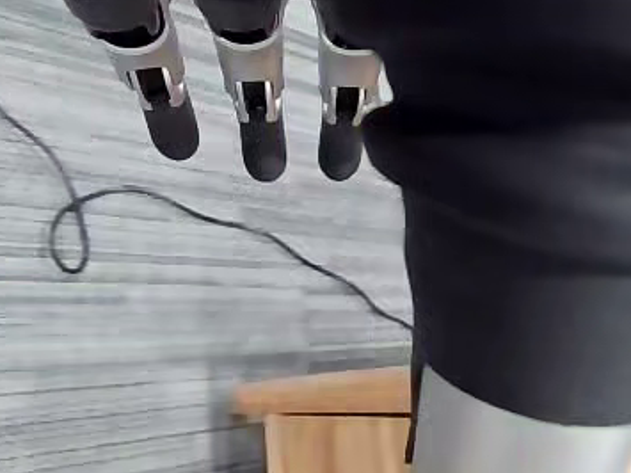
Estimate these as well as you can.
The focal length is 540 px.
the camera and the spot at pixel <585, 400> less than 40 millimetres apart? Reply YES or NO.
NO
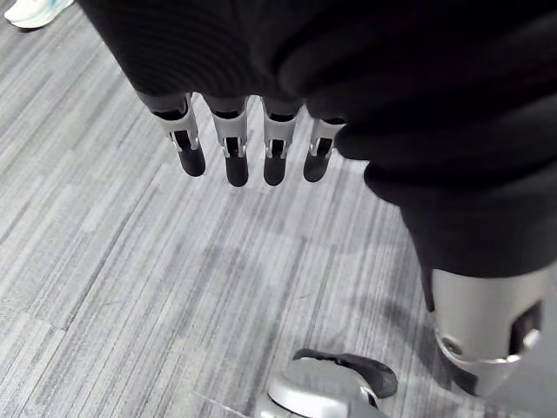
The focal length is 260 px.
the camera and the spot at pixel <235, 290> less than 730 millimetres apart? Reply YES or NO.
YES
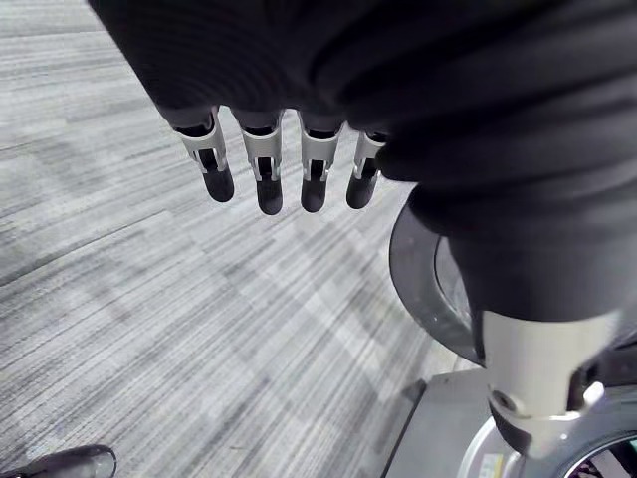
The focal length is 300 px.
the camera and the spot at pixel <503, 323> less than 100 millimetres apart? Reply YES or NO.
YES
